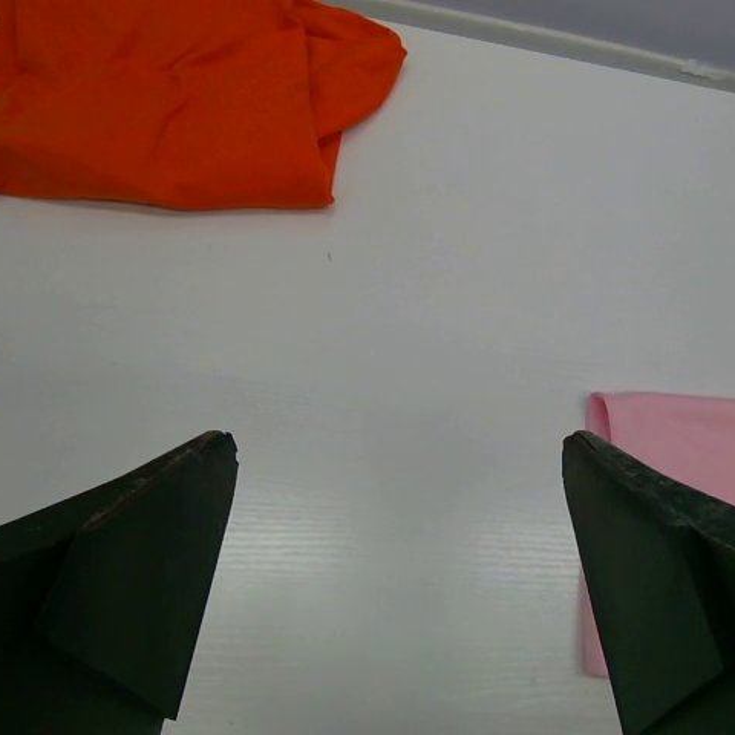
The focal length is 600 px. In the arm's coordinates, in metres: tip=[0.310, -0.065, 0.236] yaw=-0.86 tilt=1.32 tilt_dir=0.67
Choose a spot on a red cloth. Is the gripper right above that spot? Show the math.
Red cloth: pixel (169, 103)
Going straight down, the gripper lands at: (349, 560)
Gap right in the picture ≈ -0.140 m
Gap up in the picture ≈ 0.292 m
Picture right, in the arm's axes = (cos(yaw), sin(yaw)) = (cos(-0.86), sin(-0.86)) = (0.652, -0.758)
Picture up, in the arm's axes = (-sin(yaw), cos(yaw)) = (0.758, 0.652)
Move = gap right × picture right + gap up × picture up = -0.140 × (0.652, -0.758) + 0.292 × (0.758, 0.652) = (0.130, 0.297) m
Goal = tip + move = (0.310, -0.065) + (0.130, 0.297) = (0.440, 0.232) m
Length of the move = √(0.130² + 0.297²) = 0.324 m
Lined up (within 0.02 m)? 0.324 ≥ 0.02, so no
